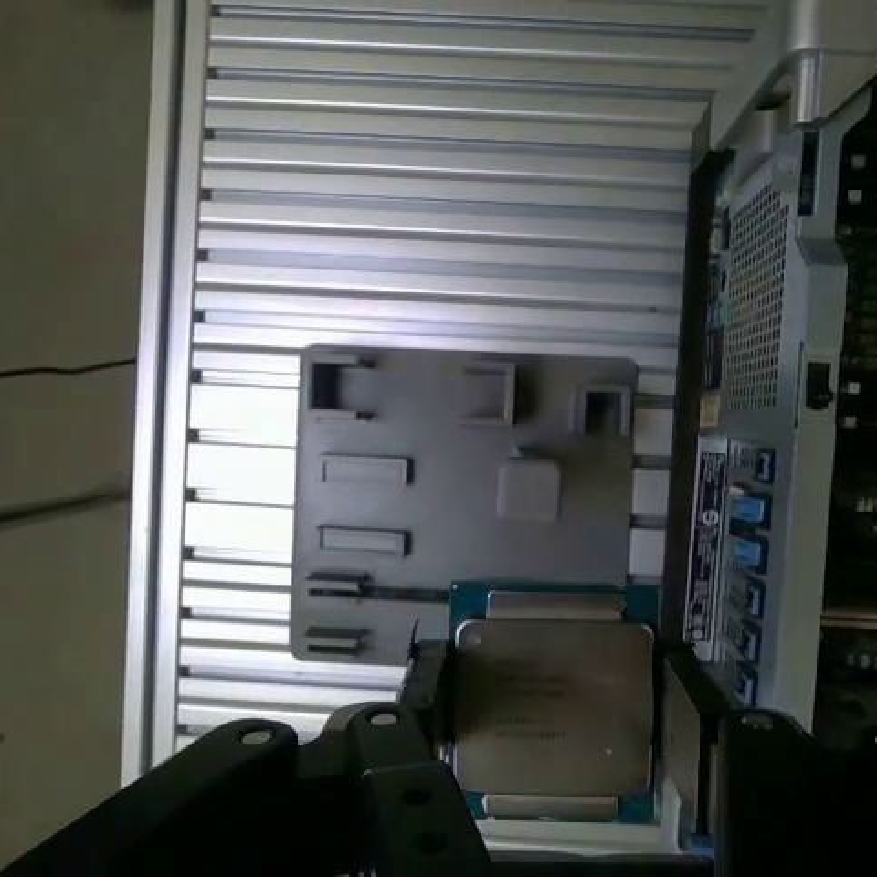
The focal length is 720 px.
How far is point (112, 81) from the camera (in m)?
1.324
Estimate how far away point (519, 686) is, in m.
0.156
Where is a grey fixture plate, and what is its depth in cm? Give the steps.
Position in the image: (443, 439)
Opposite edges: (295, 502), (629, 517)
Size in pixels = √((629 − 295)² + (517 − 502)²) = 334 px
Real size ≈ 21.7 cm
Distance = focal length × real size ÷ size in pixels = 720 × 21.7 ÷ 334 = 46.8 cm
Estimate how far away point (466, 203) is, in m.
0.470
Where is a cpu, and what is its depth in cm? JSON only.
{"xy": [550, 709], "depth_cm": 15.6}
